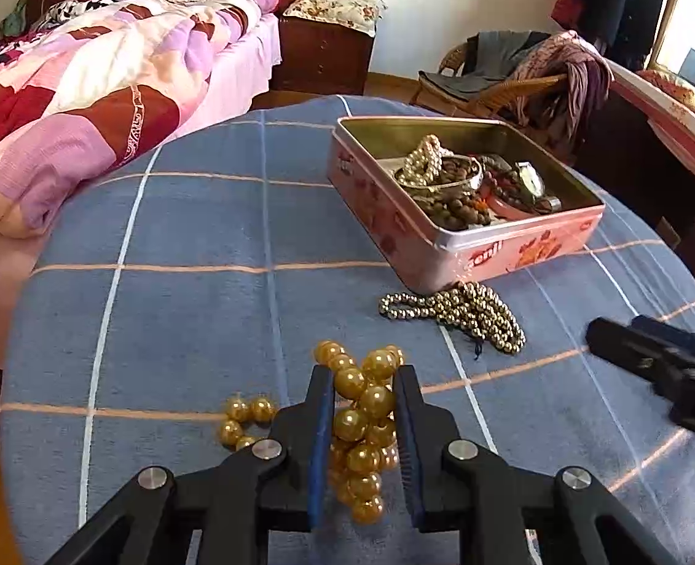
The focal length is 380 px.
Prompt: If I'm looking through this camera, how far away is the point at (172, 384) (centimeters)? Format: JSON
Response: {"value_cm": 15.4}

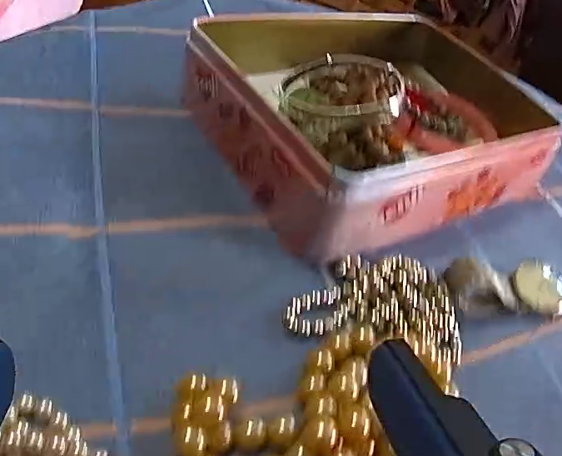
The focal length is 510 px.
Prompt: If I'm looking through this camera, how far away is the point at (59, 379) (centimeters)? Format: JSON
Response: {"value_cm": 15.3}

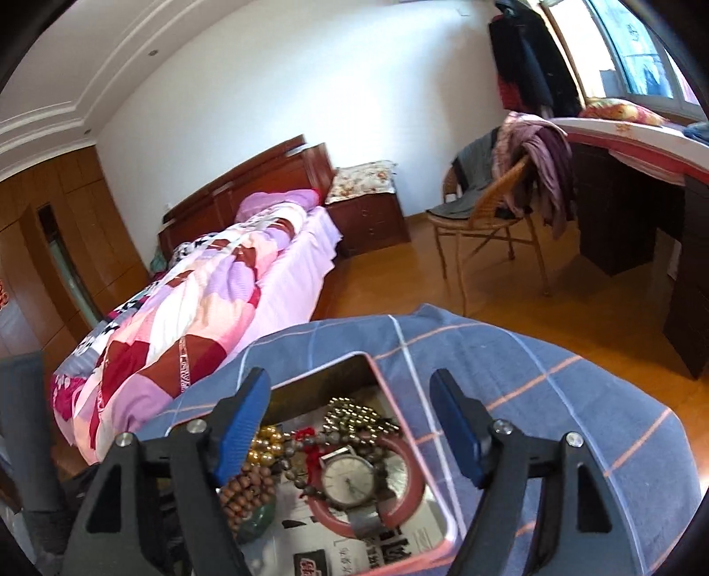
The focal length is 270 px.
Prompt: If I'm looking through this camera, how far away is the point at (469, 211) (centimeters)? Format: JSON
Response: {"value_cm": 98.3}

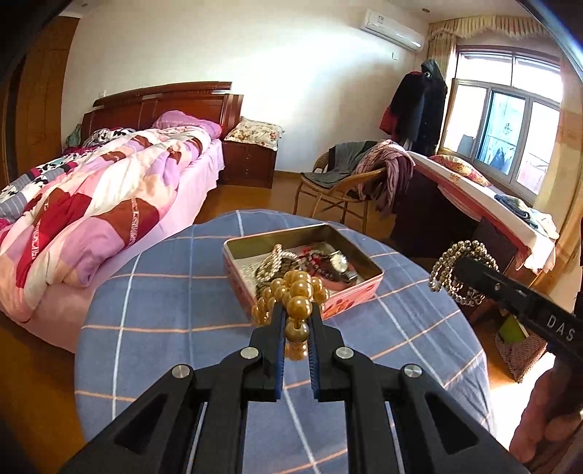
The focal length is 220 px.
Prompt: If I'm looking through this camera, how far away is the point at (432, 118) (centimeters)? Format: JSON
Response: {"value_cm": 158.9}

